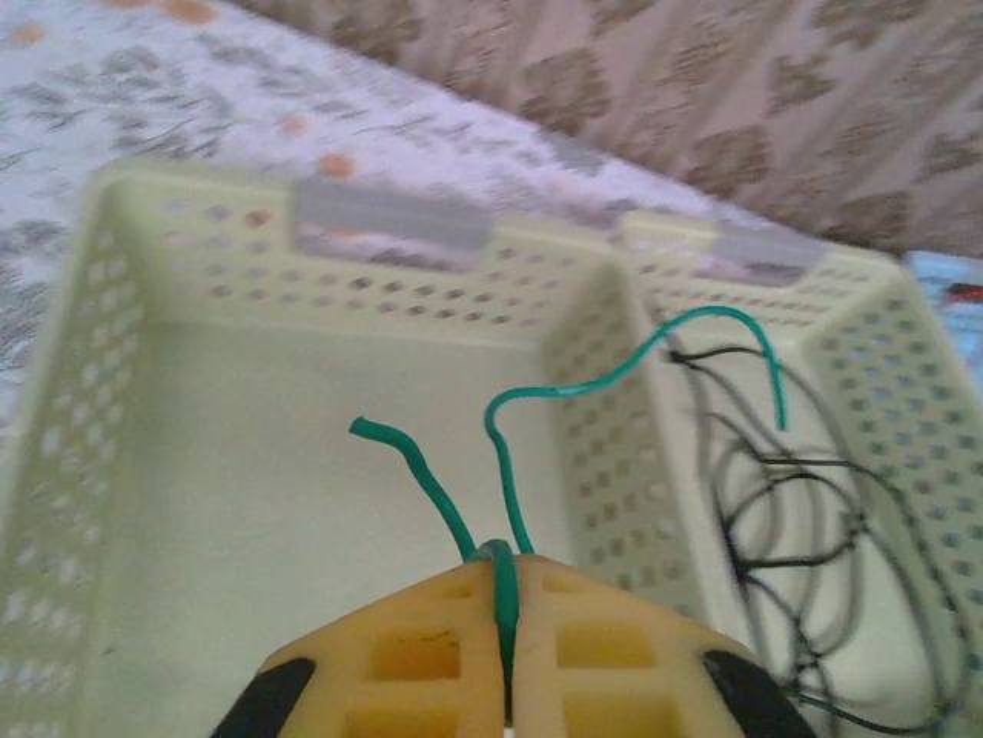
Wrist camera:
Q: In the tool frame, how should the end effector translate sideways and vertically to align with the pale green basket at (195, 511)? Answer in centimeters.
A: Shift 12.0 cm to the left and 7.9 cm down.
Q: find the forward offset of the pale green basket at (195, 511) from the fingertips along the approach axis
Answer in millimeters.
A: 115 mm along the approach axis.
